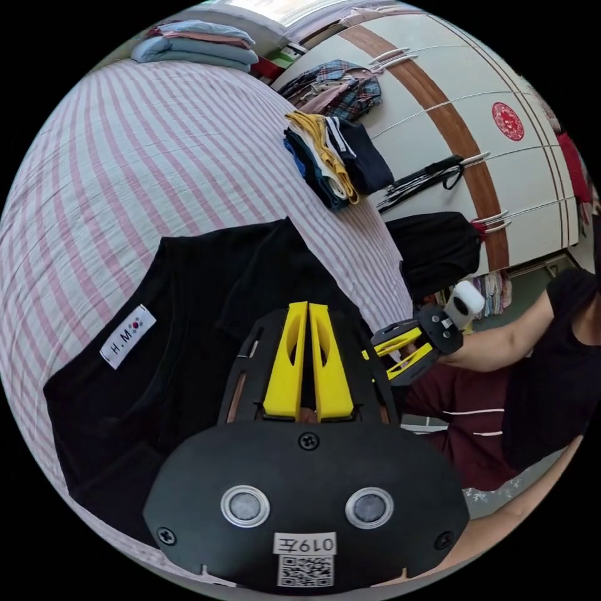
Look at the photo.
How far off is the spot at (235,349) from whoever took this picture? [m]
0.175 m

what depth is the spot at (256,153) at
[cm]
26.2 cm

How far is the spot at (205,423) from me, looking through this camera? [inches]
5.2 in

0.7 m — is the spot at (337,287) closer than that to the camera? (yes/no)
yes

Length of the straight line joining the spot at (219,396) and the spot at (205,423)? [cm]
3.2 cm

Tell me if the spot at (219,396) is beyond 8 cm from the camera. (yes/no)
yes

